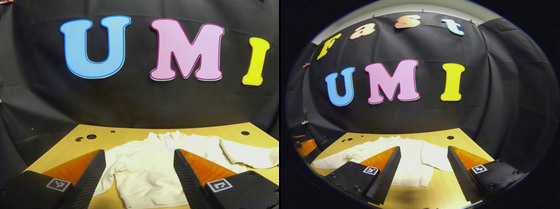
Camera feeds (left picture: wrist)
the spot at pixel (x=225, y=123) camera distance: 71.9 cm
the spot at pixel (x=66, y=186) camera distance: 7.0 cm
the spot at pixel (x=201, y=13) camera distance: 45.7 cm
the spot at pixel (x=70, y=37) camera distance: 52.2 cm
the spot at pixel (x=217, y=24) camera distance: 46.9 cm
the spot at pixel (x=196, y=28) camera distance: 48.8 cm
